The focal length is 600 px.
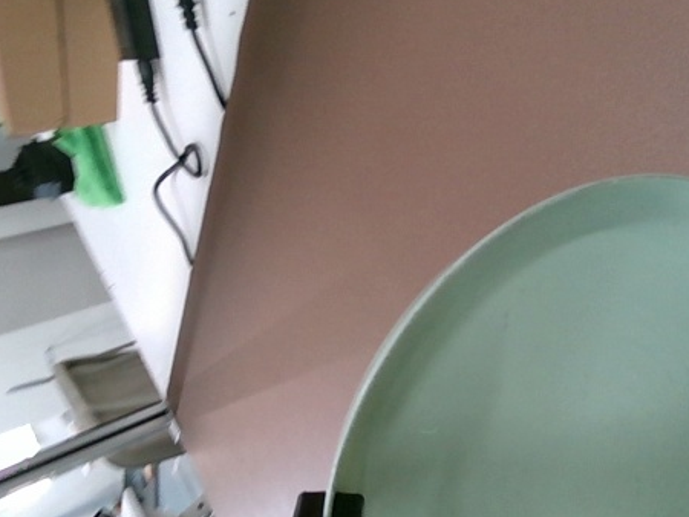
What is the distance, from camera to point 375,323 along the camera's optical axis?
43.0cm

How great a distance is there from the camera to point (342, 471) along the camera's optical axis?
0.143m

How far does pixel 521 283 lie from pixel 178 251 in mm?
620

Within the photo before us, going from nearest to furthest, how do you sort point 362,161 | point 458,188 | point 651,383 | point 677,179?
point 677,179
point 651,383
point 458,188
point 362,161

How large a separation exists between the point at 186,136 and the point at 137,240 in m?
0.297

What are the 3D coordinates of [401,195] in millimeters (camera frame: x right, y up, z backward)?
(35, 38, -365)

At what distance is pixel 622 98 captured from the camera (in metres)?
0.239

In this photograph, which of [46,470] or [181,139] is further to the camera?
[46,470]

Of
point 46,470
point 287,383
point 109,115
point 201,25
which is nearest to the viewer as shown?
point 201,25

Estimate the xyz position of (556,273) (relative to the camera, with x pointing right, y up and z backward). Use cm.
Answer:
(5.7, -0.4, -15.7)

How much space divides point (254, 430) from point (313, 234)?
1.139 feet

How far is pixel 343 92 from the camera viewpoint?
38.1 cm

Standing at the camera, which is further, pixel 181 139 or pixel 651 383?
pixel 181 139

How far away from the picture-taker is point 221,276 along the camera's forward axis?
64.1 cm

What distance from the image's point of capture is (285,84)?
16.90 inches

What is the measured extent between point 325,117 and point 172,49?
0.227 metres

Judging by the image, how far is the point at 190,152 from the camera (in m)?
0.589

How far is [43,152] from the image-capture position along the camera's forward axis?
79.2 centimetres

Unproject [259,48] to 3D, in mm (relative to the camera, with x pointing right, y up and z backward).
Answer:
(-61, 151, -441)

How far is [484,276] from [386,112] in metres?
0.227

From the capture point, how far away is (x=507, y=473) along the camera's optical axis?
0.169 metres

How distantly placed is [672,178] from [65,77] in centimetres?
63.3

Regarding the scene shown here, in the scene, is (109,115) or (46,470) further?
(46,470)
